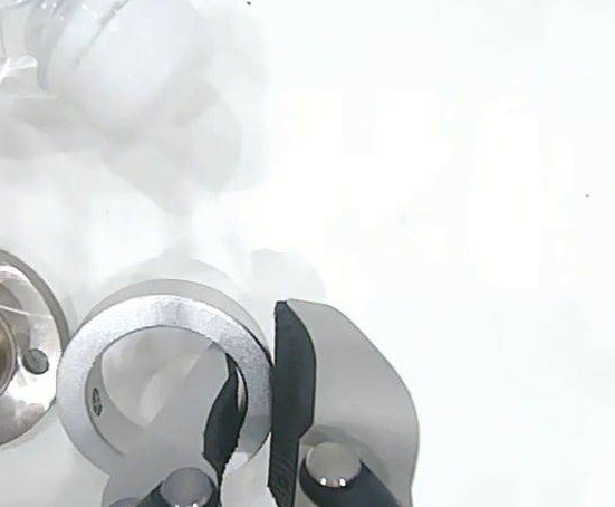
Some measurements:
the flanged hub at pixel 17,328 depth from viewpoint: 14 cm
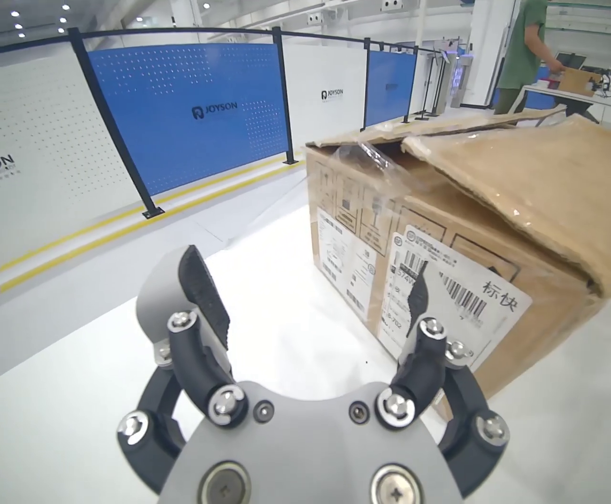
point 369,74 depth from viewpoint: 273 cm
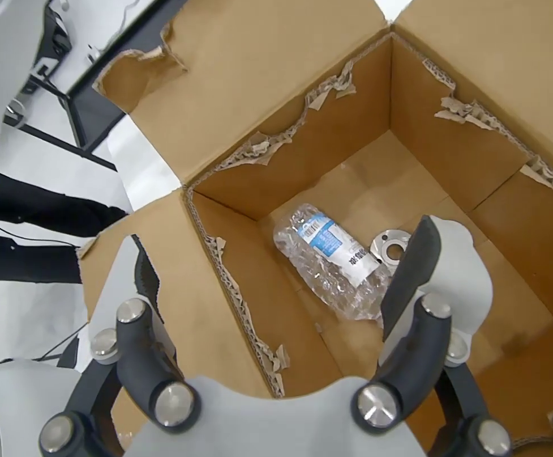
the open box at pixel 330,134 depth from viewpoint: 30 cm
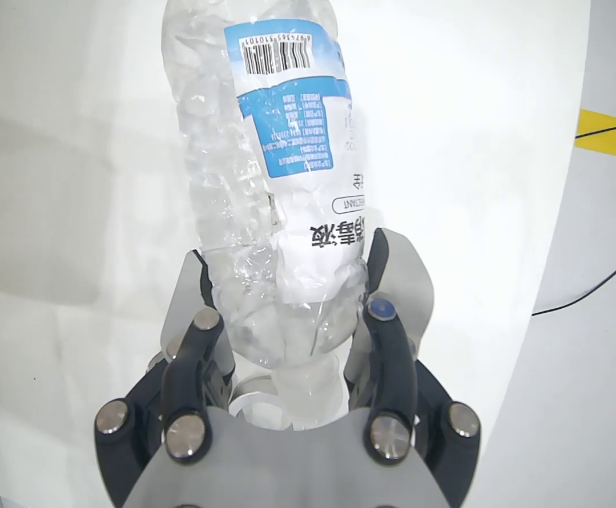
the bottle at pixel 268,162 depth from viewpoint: 10 cm
